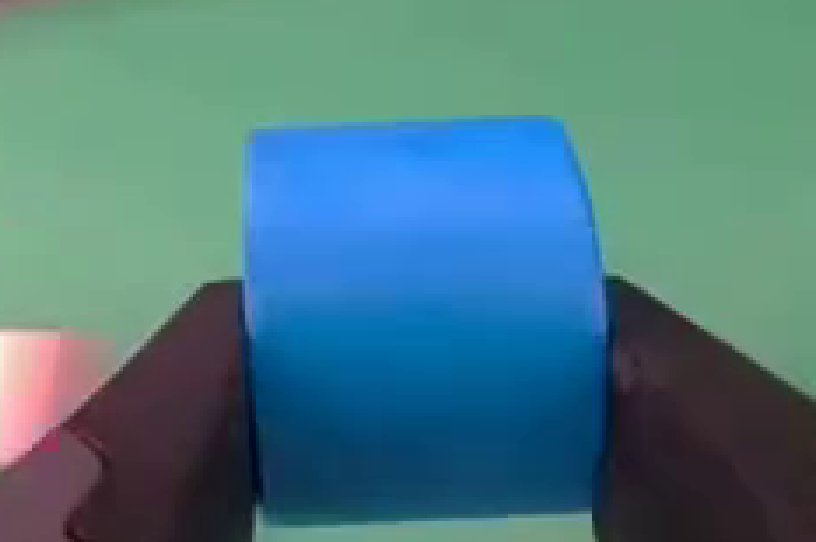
What's the actual width across the small blue block at x=429, y=319, in cm?
2.9cm

